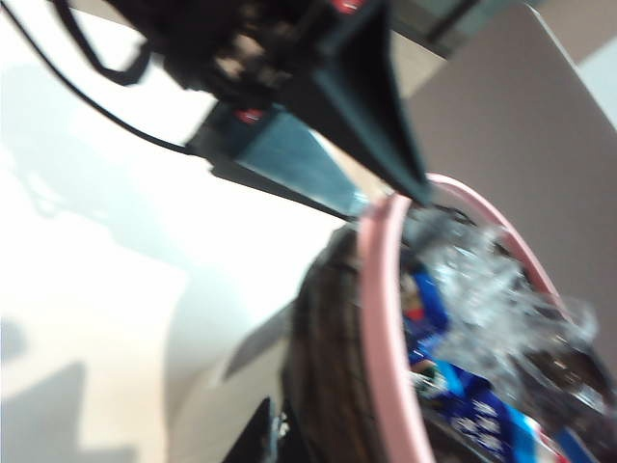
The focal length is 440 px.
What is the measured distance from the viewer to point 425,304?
0.295m

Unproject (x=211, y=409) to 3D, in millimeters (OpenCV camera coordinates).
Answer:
(-74, 129, 318)

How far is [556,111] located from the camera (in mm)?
576

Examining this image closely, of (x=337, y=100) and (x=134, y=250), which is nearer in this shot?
(x=337, y=100)

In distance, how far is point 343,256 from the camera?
0.225m

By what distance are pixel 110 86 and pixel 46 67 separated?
2.73 inches

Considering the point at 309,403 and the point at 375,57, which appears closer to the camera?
the point at 375,57

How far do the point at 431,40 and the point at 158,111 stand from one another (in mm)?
3763

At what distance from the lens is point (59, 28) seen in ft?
1.737

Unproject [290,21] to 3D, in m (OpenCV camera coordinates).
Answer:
(-0.008, -0.073, 0.154)

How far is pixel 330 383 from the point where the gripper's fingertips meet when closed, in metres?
0.097

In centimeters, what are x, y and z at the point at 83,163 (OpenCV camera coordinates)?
(-24.0, -6.9, 45.8)

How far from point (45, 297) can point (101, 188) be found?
0.131m

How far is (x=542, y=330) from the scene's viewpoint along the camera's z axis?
10.10 inches

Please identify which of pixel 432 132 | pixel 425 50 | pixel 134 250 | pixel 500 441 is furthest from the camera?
pixel 425 50

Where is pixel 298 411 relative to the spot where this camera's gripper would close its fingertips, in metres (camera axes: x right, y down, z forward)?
(0.002, 0.047, 0.110)

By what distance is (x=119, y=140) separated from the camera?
50.3 centimetres

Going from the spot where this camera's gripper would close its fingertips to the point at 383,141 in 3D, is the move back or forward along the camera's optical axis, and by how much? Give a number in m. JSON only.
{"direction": "forward", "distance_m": 0.077}

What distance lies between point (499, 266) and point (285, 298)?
0.298 meters

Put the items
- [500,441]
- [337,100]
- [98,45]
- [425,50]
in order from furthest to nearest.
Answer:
[425,50]
[98,45]
[500,441]
[337,100]

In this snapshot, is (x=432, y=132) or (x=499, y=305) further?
(x=432, y=132)

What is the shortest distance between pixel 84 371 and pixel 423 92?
2.047 feet

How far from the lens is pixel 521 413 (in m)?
0.259

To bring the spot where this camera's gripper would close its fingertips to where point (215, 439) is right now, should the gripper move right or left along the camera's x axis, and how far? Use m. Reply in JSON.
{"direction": "left", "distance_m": 0.057}

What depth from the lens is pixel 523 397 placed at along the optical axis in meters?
0.270

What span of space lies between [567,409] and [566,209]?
385 millimetres

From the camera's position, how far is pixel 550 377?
0.270 m
